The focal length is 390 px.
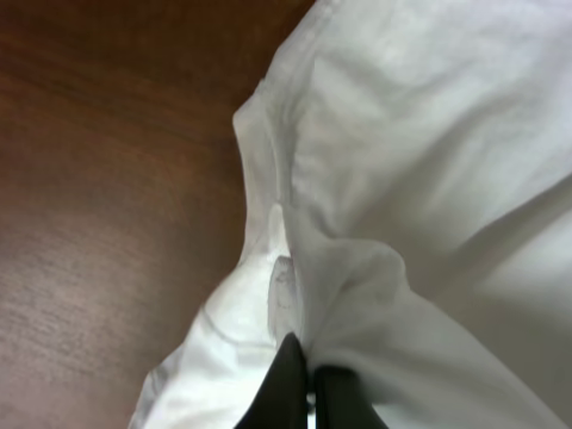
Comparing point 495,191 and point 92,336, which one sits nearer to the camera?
point 495,191

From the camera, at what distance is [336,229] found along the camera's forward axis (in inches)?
7.27

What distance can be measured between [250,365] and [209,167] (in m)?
0.103

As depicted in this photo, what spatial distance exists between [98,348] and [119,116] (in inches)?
5.11

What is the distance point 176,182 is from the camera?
20.7 centimetres

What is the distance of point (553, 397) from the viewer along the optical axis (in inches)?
6.72

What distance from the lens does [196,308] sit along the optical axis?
210 millimetres

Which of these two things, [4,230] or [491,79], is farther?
[4,230]

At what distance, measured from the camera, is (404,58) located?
0.564 ft

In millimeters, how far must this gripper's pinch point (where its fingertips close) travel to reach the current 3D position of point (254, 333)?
105

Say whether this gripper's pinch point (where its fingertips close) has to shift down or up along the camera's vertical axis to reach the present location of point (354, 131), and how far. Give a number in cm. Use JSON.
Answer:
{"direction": "up", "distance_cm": 7.3}

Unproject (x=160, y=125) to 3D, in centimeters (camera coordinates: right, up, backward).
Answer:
(-6.5, 4.6, -20.6)

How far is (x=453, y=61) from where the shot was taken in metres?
0.168

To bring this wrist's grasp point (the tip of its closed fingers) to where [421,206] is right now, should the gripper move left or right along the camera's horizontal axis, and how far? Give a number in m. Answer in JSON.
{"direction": "right", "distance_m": 0.057}

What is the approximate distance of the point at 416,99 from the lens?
6.82 inches

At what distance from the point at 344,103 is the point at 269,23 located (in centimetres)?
5.5

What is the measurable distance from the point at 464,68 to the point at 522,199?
6.5 centimetres

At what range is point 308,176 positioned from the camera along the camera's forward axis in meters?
0.185

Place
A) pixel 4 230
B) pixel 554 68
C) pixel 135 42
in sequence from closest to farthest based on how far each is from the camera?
pixel 554 68
pixel 135 42
pixel 4 230

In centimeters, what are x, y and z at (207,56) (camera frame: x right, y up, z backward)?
(-3.9, 7.9, -19.8)

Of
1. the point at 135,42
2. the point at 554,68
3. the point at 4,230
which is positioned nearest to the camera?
the point at 554,68

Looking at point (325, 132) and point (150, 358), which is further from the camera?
point (150, 358)

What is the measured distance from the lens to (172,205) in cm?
20.8

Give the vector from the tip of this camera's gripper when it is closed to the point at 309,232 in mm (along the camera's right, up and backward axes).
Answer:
(5, 25, -90)

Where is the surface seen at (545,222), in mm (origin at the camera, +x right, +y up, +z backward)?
(118, -4, -166)

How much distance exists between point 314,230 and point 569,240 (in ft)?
0.382

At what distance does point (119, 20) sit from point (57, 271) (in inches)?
5.53
